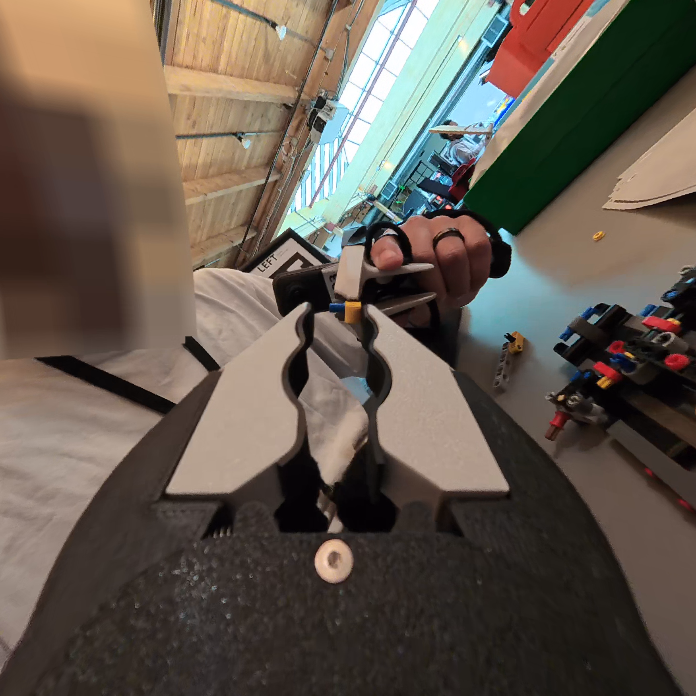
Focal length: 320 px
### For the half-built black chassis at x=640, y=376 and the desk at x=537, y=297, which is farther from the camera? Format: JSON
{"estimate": "desk"}

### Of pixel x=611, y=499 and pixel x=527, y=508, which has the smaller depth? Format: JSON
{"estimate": "pixel x=527, y=508"}

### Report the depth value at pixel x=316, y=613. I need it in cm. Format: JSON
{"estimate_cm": 4.5}

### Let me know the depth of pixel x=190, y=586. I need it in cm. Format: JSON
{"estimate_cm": 4.7}

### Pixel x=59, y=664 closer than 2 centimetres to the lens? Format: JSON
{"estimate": false}

